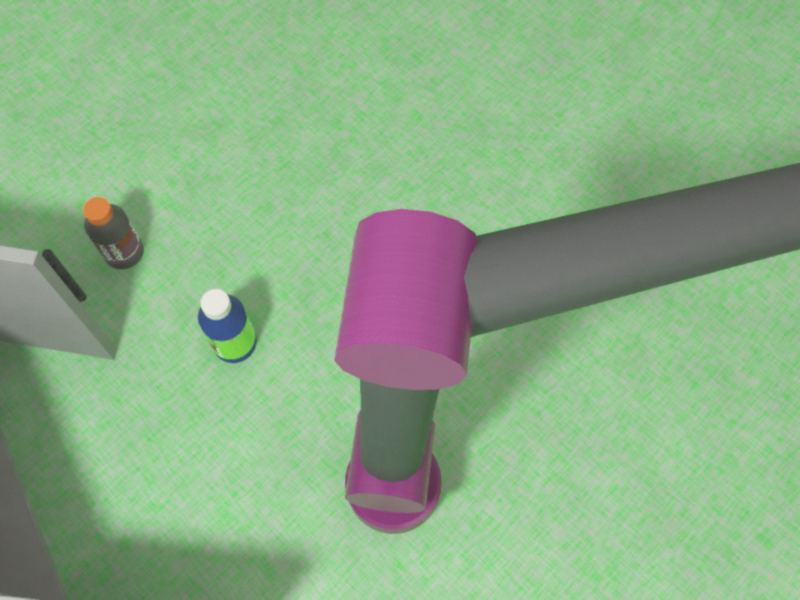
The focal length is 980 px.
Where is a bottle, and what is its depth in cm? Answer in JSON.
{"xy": [226, 326], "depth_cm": 106.2}
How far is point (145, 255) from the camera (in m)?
1.204
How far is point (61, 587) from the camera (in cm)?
104.1
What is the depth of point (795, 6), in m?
1.334
